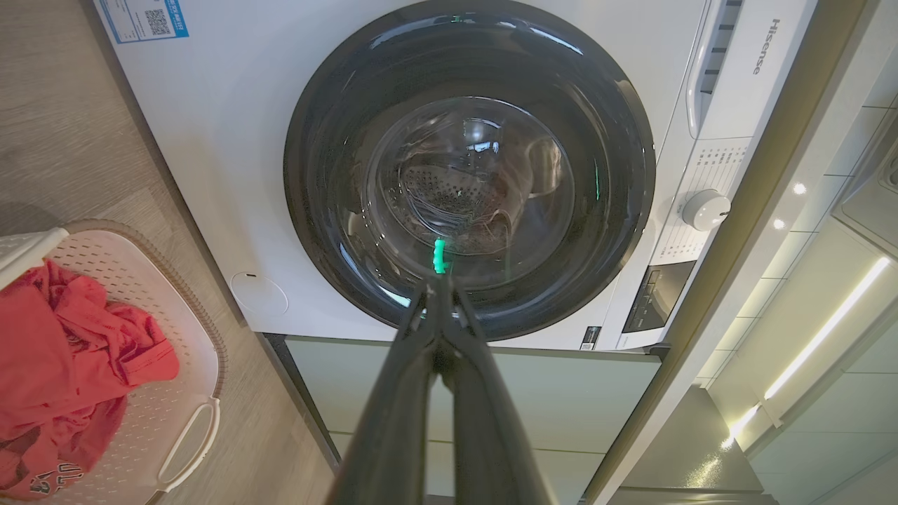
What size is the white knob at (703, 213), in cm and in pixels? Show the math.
Real size ≈ 4.9 cm
Edge pixels: (694, 227), (718, 192)
Size in pixels = √((718 - 694)² + (227 - 192)²) = 42 px
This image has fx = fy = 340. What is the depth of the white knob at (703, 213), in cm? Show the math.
Distance from the camera = focal length × real size / size in pixels = 340 × 4.9 / 42 = 39.7 cm
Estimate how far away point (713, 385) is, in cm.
142.4
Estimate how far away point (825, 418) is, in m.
1.054
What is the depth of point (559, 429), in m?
0.807
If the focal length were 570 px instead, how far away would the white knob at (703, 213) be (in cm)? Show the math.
Distance from the camera = focal length × real size / size in pixels = 570 × 4.9 / 42 = 66.5 cm
